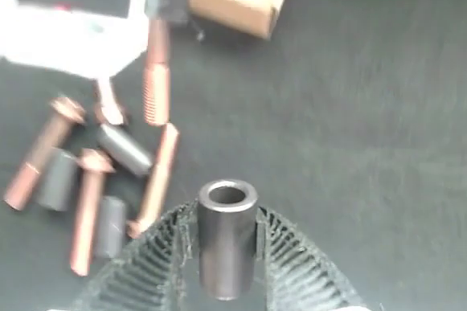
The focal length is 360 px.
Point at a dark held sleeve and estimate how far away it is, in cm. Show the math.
Position in the image: (226, 239)
Edges: (227, 179), (227, 300)
Apparent span = 300 - 179 = 121 px
Actual span ≈ 4.2 cm
Distance from the camera = focal length * actual span / apparent span = 360 * 4.2 / 121 = 12.5 cm
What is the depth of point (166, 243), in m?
0.105
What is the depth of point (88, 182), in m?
0.235
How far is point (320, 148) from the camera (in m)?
0.249
